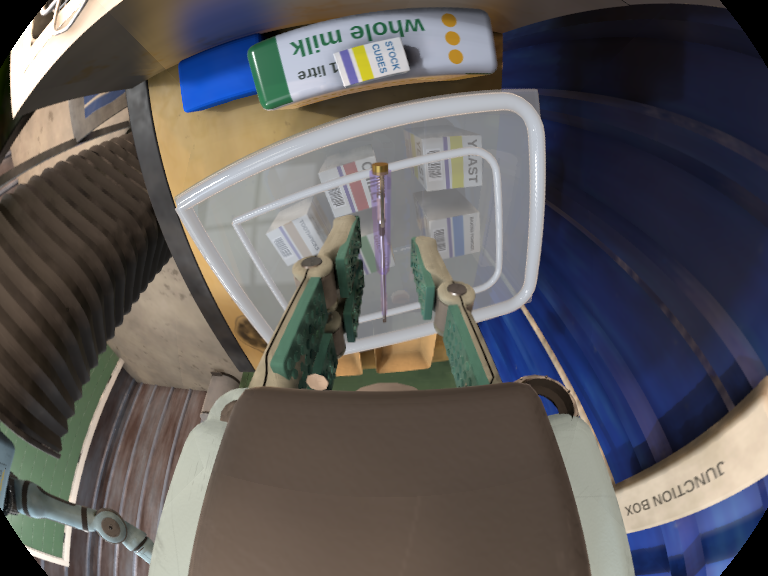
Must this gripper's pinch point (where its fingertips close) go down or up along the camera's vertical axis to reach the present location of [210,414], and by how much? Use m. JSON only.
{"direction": "down", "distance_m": 0.036}

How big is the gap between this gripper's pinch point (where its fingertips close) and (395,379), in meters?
0.51

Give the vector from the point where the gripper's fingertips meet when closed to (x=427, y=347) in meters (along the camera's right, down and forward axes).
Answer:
(0.075, 0.115, 0.326)

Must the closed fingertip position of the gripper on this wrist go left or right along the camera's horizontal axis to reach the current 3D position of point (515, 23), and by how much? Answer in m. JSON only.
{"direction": "right", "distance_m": 0.117}

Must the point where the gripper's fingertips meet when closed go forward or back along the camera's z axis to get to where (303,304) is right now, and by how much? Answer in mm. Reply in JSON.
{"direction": "back", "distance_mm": 58}

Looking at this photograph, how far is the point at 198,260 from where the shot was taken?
324mm

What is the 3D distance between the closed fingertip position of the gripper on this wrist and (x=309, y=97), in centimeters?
14.3

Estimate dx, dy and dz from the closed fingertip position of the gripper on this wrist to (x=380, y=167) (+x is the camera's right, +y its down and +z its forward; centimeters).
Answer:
(-0.3, -6.1, 1.3)

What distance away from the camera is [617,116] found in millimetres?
155

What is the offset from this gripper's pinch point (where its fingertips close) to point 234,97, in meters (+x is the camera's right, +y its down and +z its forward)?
(-0.145, -0.173, 0.049)

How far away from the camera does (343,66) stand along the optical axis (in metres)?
0.13

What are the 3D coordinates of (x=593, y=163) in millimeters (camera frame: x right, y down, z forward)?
(252, -150, 226)

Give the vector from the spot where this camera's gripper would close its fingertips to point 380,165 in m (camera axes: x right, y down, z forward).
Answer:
(-0.004, -0.063, 0.014)

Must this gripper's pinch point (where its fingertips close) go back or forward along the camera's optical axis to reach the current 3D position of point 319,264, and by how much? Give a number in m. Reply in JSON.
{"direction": "back", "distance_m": 0.042}

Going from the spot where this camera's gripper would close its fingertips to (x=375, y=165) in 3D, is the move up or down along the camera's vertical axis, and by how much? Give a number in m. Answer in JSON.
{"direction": "up", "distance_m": 0.063}

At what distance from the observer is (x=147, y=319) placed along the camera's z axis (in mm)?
1278

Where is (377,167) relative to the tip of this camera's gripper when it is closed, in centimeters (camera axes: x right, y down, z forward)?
(-0.5, -6.1, 1.3)
